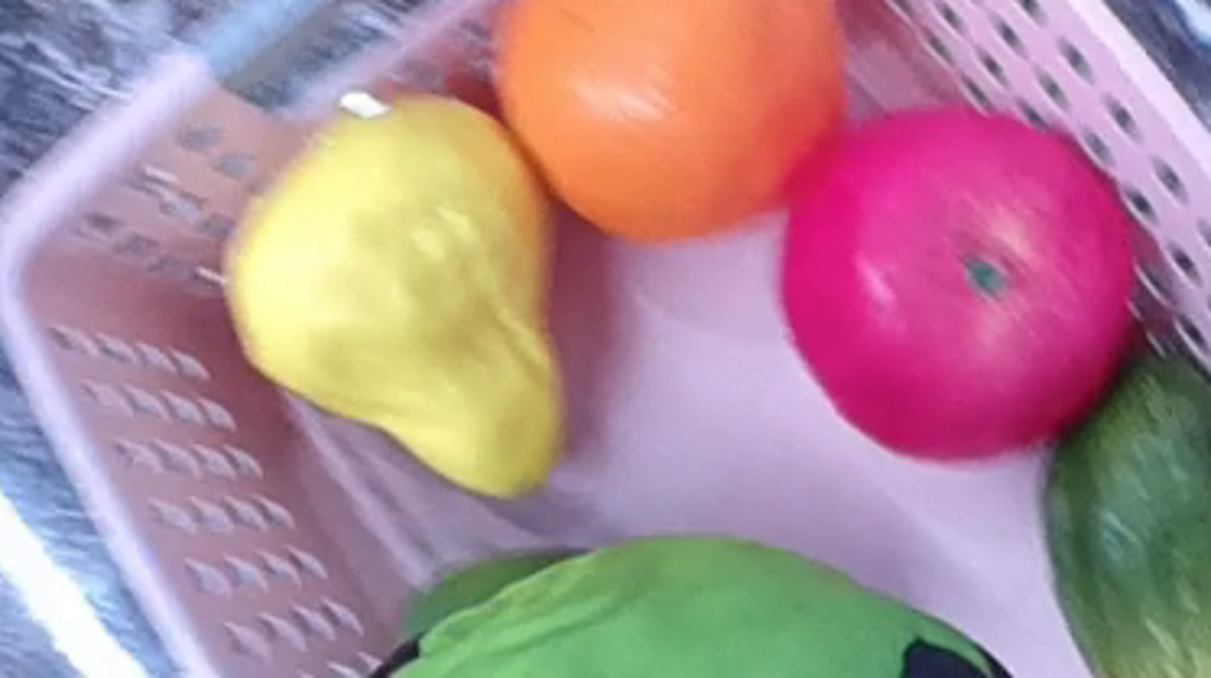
**Question:** Tell me the move, in the camera's own directions (left/right, up/down, forward/back), that brings the pink basket at <274, 533> to where the red round fruit at <959, 251> is. No need to be exact.
**Answer:** 14 cm to the right, then 5 cm up, then 5 cm back

**Question:** Considering only width, is the red round fruit at <959, 251> narrow enough to pass between fingers opened to 10 cm?
**Answer:** Yep

